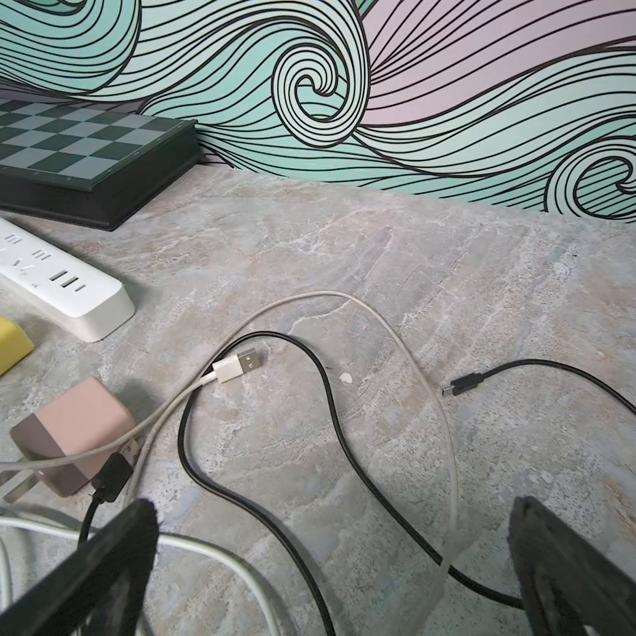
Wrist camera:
[request] Which of the two, the pink charger at pixel <78, 435> or the strip at pixel <27, 269>, is closer to the fingers of the gripper?
[A] the pink charger
[B] the strip
[reply] A
